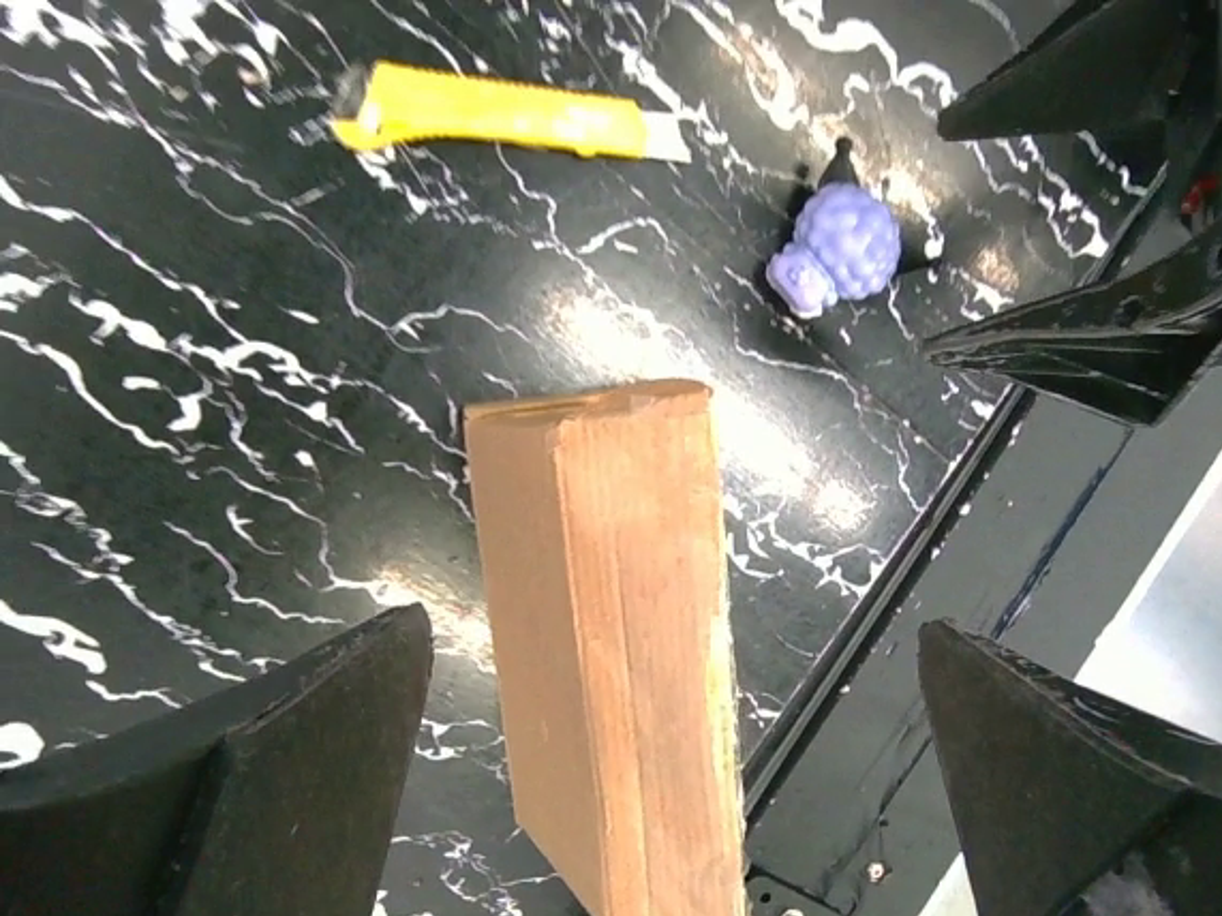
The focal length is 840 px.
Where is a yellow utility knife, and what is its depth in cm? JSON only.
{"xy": [388, 105], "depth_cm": 33.0}
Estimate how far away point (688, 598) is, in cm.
23.5
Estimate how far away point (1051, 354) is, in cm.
26.6
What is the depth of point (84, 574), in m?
0.342
